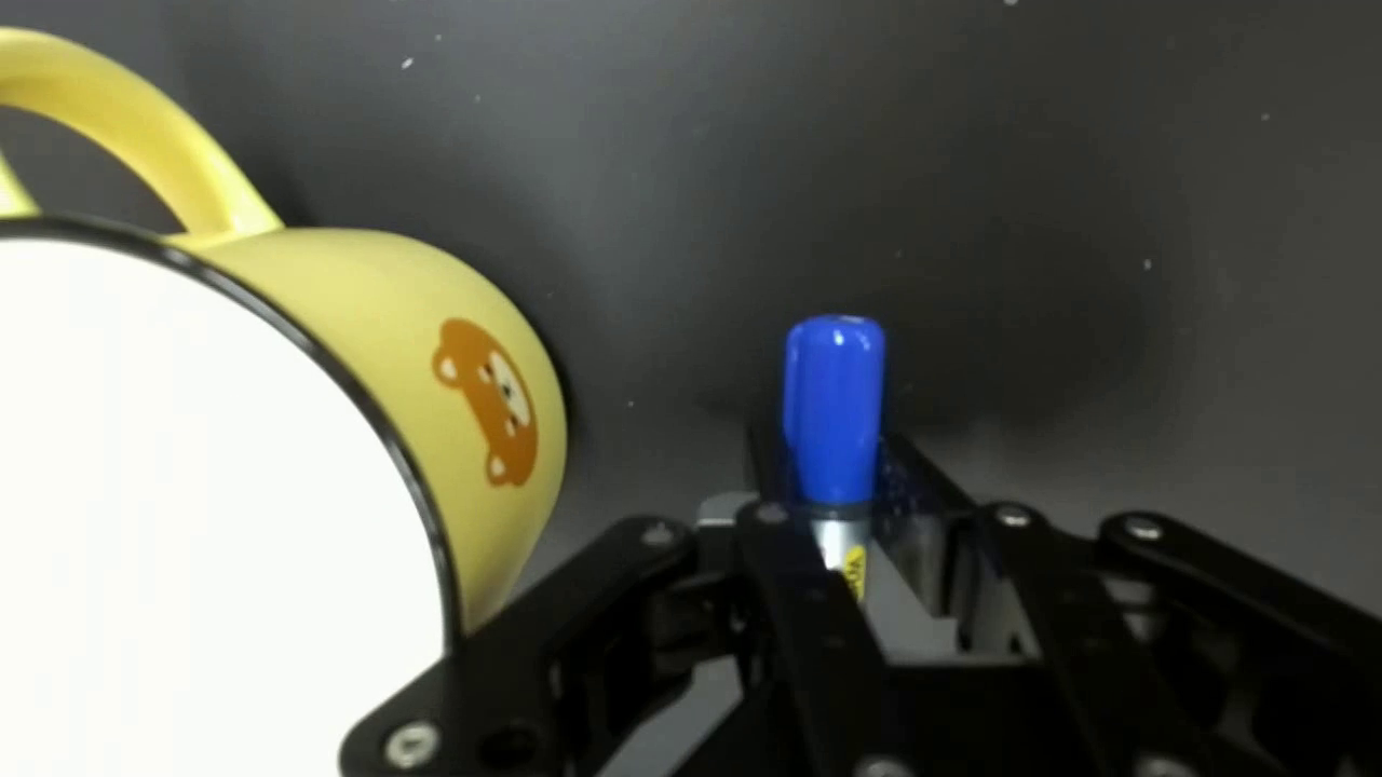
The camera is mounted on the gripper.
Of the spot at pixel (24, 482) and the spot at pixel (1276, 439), the spot at pixel (24, 482) is higher.
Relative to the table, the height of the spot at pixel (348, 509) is 8.8cm.
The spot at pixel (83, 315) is 8.8cm above the table.
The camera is 17.2cm above the table.
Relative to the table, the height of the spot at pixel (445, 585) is 8.6cm.
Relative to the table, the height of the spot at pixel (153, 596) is 9.1cm.
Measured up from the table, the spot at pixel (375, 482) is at 8.7cm.
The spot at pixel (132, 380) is 8.9cm above the table.
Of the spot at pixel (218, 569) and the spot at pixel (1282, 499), the spot at pixel (218, 569) is higher.
